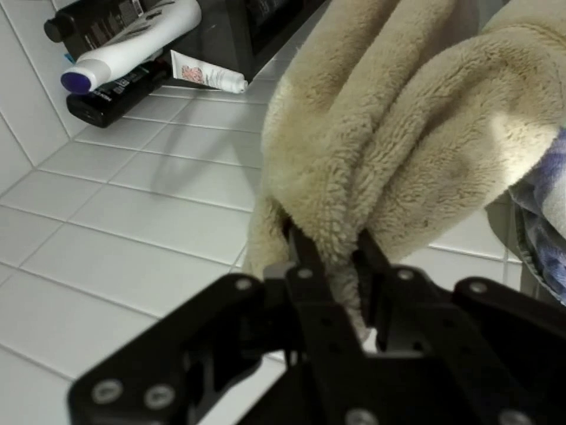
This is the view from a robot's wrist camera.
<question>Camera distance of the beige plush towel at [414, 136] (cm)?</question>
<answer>Roughly 15.8 cm from the viewpoint.</answer>
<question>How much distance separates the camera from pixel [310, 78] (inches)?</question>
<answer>Close to 7.1 in.</answer>
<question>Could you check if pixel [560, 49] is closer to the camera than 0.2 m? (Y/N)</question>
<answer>Y.</answer>
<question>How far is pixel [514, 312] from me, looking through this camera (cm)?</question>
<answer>Estimated at 11.3 cm.</answer>
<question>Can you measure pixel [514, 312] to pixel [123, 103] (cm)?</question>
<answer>They're about 63.3 cm apart.</answer>
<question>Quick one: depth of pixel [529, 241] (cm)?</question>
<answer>It's roughly 35.1 cm from the lens.</answer>
